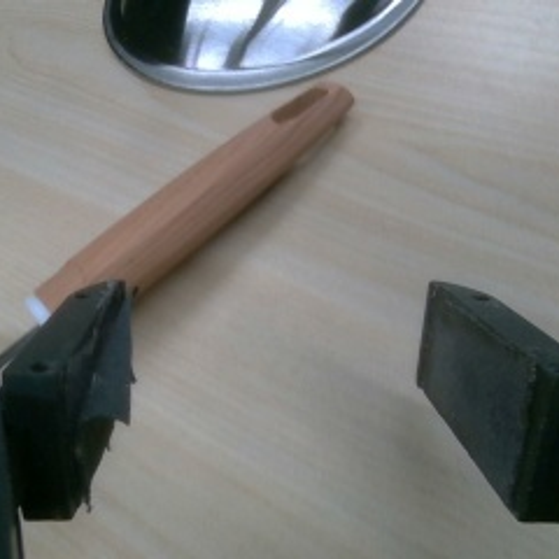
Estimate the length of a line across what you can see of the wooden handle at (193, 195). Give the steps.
Actual span: about 1.9 cm
Edges: (178, 177), (220, 227)
Span in the image = sqrt((220 - 178)^2 + (227 - 177)^2) = 65 px
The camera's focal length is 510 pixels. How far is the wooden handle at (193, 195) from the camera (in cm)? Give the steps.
Depth = focal length * actual span / span in the image = 510 * 1.9 / 65 = 14.9 cm
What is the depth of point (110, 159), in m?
0.190
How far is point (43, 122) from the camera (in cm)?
20.9
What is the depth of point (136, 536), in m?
0.129
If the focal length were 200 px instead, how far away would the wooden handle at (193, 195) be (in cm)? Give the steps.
Depth = focal length * actual span / span in the image = 200 * 1.9 / 65 = 5.8 cm
